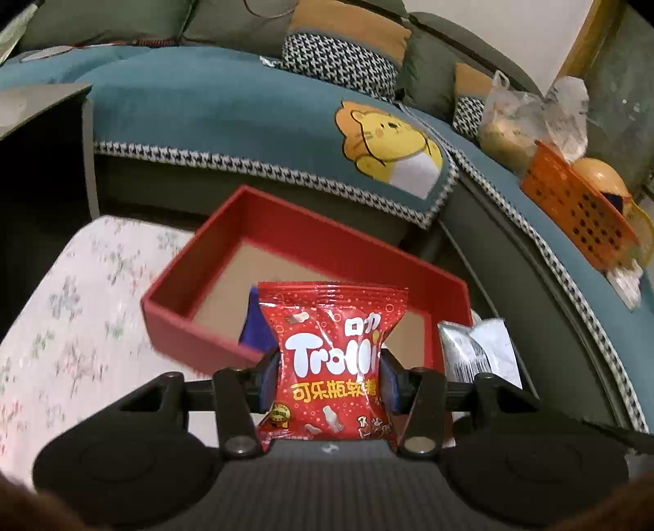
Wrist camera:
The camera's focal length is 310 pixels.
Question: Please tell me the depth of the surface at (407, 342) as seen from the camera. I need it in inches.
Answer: The camera is 13.5 in from the surface at (407, 342).

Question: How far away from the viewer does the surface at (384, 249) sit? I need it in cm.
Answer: 33.5 cm from the camera.

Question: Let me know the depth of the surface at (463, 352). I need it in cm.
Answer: Estimated at 16.5 cm.

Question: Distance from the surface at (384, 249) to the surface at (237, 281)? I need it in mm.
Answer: Looks like 165 mm.

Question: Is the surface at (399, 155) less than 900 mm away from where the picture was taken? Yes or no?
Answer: yes

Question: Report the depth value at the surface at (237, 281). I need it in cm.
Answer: Close to 31.7 cm.

